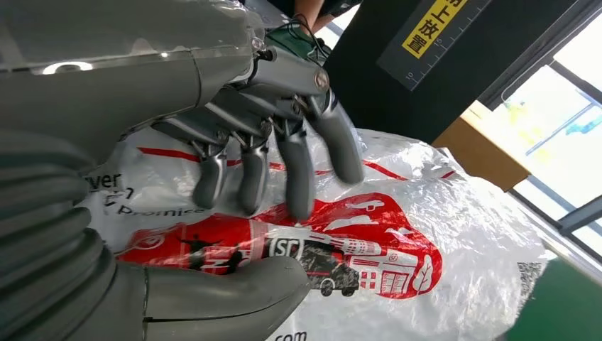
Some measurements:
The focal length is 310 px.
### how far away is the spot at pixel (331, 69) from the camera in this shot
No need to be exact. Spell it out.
three hundred eleven millimetres

